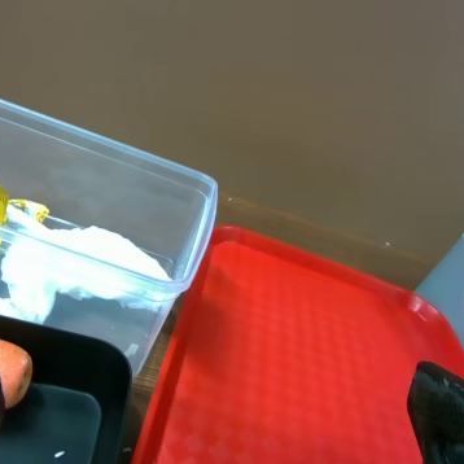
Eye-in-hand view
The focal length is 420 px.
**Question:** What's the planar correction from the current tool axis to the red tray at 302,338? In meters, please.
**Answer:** It's 0.088 meters right and 0.191 meters down in the gripper's frame.

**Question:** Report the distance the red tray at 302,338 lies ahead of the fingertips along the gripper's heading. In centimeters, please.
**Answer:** 24.2 centimeters forward.

